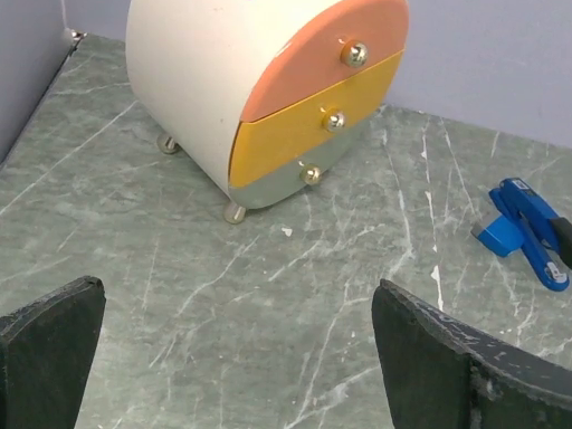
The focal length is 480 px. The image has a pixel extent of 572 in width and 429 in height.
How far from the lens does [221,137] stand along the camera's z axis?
407 millimetres

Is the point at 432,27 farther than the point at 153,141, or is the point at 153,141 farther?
the point at 432,27

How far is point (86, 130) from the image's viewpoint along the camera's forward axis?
1.879 feet

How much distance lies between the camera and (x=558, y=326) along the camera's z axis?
21.95 inches

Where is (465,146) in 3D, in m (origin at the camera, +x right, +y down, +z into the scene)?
(0.257, -0.097, 0.714)

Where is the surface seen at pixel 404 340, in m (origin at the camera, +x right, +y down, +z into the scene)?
(0.028, 0.030, 0.117)

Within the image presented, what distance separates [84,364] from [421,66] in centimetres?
65.6

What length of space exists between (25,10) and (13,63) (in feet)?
0.21

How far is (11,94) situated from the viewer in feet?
1.77

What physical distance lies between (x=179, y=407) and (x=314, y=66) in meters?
0.31

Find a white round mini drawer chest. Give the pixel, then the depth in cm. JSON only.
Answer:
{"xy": [276, 70], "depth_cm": 36.6}

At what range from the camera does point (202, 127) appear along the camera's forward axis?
1.386 feet

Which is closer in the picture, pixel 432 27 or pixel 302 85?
pixel 302 85

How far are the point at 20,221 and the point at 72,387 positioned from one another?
423mm

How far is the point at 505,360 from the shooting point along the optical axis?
8.7 centimetres

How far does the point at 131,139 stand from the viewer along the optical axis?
57.9 cm

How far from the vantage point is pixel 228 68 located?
379mm
